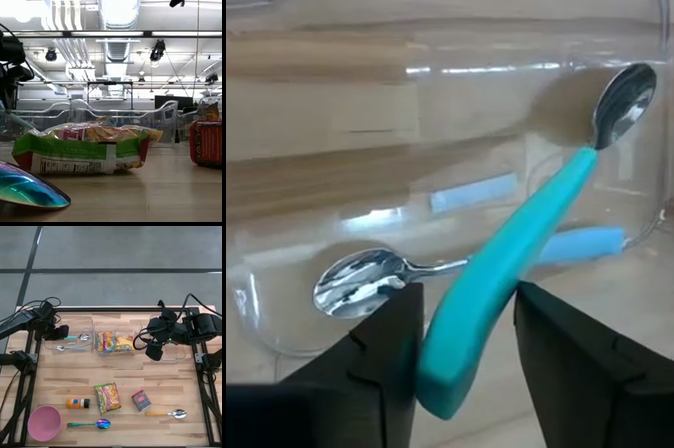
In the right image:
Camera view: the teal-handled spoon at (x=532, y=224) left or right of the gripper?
I'm going with right.

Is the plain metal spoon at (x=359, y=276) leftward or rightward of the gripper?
From what I can see, left.

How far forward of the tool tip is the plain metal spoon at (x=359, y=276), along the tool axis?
0.052 metres.

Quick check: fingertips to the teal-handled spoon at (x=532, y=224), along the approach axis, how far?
0.006 metres forward.

